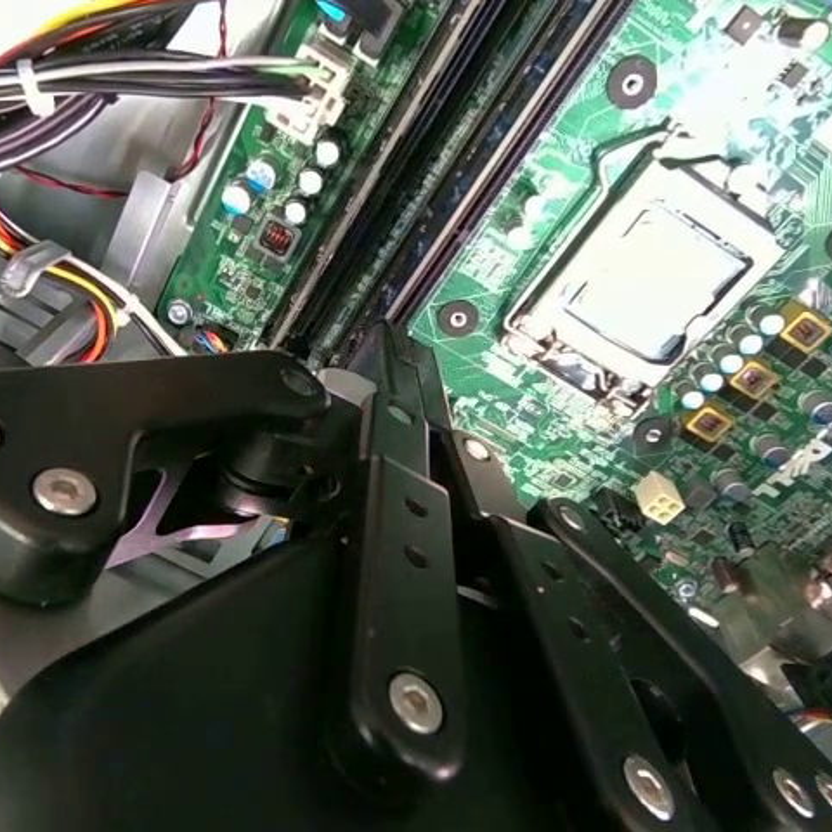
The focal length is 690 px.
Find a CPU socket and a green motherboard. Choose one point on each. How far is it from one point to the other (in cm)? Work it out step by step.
CPU socket: pixel (669, 252), depth: about 18.5 cm
Green motherboard: pixel (663, 321), depth: about 19.4 cm
Gap across the image: about 1.8 cm
Depth gap = 19.4 - 18.5 = 0.9 cm
Total distance = sqrt(gap across the image^2 + depth gap^2) = sqrt(1.8^2 + 0.9^2) = 2.0 cm
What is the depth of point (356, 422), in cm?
12.2
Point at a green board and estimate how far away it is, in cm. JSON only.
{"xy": [820, 137], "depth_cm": 17.0}
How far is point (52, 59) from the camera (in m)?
0.128
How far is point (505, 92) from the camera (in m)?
0.169
